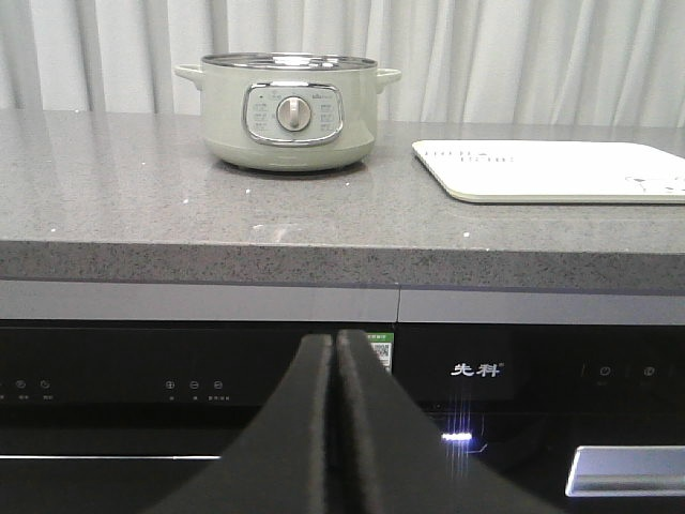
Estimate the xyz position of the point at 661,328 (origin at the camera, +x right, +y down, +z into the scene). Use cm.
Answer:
(33.3, 9.3, 53.5)

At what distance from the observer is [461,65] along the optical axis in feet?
3.471

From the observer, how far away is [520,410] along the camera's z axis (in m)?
0.577

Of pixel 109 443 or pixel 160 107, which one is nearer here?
pixel 109 443

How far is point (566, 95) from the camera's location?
41.97 inches

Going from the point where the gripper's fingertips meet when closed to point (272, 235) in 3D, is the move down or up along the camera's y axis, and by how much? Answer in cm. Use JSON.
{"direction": "up", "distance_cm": 3.0}

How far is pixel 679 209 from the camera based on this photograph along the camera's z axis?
0.603 meters

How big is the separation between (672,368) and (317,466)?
61.8 centimetres

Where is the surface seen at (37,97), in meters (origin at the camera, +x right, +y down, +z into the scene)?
(-0.587, -0.277, 1.081)

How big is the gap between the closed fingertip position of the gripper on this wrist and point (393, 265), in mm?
378

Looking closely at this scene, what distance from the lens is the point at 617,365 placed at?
0.556m

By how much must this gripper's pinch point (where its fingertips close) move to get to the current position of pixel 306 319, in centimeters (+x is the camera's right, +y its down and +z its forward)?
(-2.3, 5.4, 40.8)

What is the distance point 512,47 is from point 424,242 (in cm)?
69.2

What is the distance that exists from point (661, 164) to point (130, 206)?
28.27 inches

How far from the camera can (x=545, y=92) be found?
1.081 meters

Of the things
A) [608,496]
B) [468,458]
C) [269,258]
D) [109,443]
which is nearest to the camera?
[468,458]

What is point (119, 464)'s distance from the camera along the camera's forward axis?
56.9cm

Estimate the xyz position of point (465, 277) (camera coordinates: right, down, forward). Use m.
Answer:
(0.127, 0.040, 0.498)

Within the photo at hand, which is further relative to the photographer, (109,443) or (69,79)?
(69,79)

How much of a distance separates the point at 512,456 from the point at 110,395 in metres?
0.442

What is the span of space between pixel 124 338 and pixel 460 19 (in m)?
0.845

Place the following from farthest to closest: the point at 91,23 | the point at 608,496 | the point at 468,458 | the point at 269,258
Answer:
the point at 91,23
the point at 608,496
the point at 269,258
the point at 468,458

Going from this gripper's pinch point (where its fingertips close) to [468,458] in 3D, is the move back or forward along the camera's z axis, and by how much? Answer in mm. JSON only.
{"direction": "back", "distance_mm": 50}

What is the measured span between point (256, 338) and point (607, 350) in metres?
0.358

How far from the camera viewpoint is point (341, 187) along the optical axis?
2.126ft

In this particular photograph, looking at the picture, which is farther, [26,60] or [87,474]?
[26,60]

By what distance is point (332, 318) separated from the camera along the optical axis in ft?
1.736
